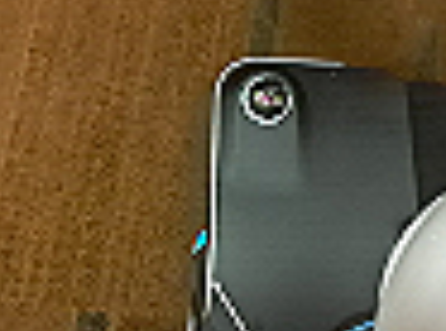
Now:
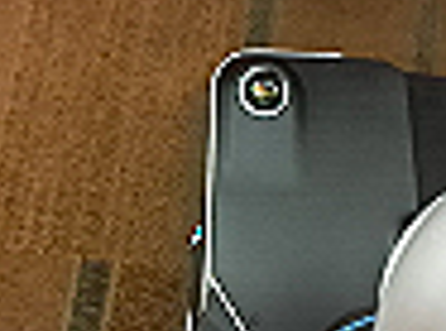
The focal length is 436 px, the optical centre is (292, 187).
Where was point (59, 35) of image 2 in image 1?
[56, 84]
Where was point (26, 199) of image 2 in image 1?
[22, 251]
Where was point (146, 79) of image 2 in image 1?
[145, 125]
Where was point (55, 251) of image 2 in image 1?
[51, 304]
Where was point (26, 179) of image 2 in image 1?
[22, 232]
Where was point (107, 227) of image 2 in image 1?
[105, 279]
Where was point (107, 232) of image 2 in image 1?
[105, 284]
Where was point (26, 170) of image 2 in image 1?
[22, 222]
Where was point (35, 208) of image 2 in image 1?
[32, 261]
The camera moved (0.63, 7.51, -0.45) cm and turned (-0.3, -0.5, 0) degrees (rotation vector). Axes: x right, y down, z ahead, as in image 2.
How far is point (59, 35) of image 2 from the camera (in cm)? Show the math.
Match in image 1: (56, 84)
Lens distortion: small
Corrected for the turn = (56, 84) rotated by (0.3, 0.5, 0) degrees = (61, 82)
Shift in y = 82 − 35 = 47 px
Pixels from centre = 82 − 187 = -105 px
Depth = (focal length × move down − pixels from centre × move ahead) ÷ shift = (436 × 7.51 − (-105) × (-0.45)) ÷ 47 = (3274.36 − 47.25) ÷ 47 = 3227.11 ÷ 47 = 68.7 cm
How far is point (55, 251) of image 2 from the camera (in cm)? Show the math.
Match in image 1: (51, 304)
Lens distortion: small
Corrected for the turn = (51, 304) rotated by (0.3, 0.5, 0) degrees = (56, 301)
Shift in y = 301 − 251 = 50 px
Pixels from centre = 301 − 187 = 114 px
Depth = (focal length × move down − pixels from centre × move ahead) ÷ shift = (436 × 7.51 − 114 × (-0.45)) ÷ 50 = (3274.36 − (-51.3)) ÷ 50 = 3325.66 ÷ 50 = 66.5 cm
